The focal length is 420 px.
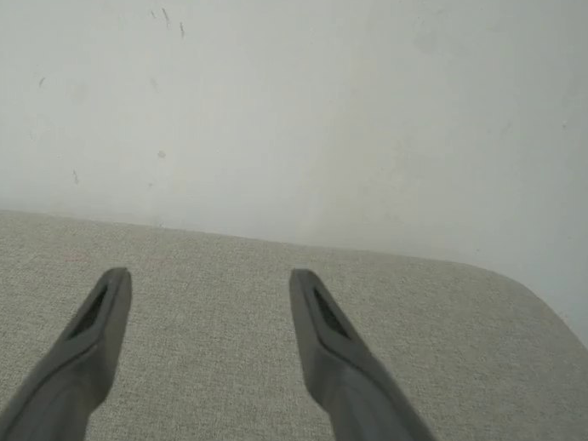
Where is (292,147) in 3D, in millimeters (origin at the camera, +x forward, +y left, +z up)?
(532, 3, 90)

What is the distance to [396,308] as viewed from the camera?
389 mm

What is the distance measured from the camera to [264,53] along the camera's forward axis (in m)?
0.47

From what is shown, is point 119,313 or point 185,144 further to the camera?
point 185,144

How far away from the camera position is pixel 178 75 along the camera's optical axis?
1.567 feet

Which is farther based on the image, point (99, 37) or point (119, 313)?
point (99, 37)

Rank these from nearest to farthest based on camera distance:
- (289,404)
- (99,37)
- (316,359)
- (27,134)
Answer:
1. (316,359)
2. (289,404)
3. (99,37)
4. (27,134)

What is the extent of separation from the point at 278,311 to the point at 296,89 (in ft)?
0.88

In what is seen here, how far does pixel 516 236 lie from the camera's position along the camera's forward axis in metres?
0.61

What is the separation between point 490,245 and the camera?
0.61 metres

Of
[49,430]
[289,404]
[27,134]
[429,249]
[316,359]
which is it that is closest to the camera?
[49,430]

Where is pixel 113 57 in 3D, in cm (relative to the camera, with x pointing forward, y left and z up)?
(46.1, 20.8, 19.1)

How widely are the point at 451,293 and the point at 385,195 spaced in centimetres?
17.4

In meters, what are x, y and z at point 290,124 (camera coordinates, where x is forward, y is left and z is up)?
(0.517, 0.005, 0.115)

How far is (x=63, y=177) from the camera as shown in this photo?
21.17 inches

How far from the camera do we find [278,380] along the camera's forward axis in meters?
0.29

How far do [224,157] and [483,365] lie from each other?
0.35m

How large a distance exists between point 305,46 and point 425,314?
0.30 meters

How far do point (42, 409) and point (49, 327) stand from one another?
0.27 metres

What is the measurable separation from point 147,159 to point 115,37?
0.496ft

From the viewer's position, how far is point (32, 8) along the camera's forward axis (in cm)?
42.5

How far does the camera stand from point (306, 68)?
1.599ft

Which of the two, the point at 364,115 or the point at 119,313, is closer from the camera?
the point at 119,313
